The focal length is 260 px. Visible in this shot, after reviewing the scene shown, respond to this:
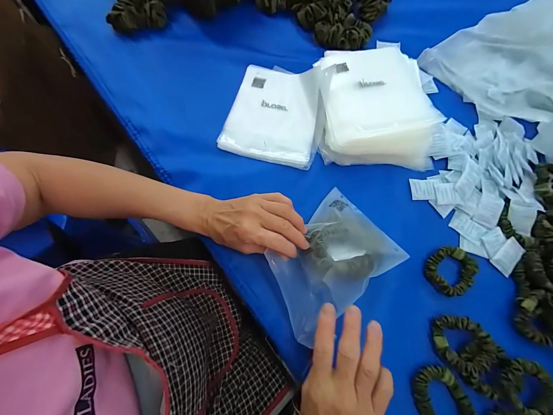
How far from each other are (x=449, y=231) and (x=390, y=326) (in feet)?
0.529

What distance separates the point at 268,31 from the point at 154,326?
0.550 meters

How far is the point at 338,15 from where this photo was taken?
0.502 metres

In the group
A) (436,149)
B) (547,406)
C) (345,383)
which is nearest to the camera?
(345,383)

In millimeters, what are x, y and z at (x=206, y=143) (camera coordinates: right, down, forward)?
(-109, -100, 406)

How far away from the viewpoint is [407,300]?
0.354 metres

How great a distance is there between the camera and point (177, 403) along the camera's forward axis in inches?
12.44

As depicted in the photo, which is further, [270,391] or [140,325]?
[270,391]

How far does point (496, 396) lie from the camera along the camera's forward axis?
0.303 meters

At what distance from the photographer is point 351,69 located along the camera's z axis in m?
0.437

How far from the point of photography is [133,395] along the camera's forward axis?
26.4cm

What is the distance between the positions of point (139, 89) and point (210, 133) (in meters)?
0.155

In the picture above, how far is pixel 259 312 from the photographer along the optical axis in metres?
0.332

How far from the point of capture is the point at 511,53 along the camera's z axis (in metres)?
0.482

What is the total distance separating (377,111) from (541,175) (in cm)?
27.1

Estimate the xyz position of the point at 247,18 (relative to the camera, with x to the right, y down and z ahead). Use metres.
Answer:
(-0.057, -0.375, 0.519)

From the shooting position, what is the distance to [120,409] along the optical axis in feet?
0.813

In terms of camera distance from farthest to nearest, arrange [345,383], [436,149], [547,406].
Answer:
[436,149] > [547,406] > [345,383]

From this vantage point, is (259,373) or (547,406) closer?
(547,406)

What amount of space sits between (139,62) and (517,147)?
654 mm

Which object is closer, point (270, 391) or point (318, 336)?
point (318, 336)

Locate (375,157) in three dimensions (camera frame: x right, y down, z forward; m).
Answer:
(0.149, -0.075, 0.394)

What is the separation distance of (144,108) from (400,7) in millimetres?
578
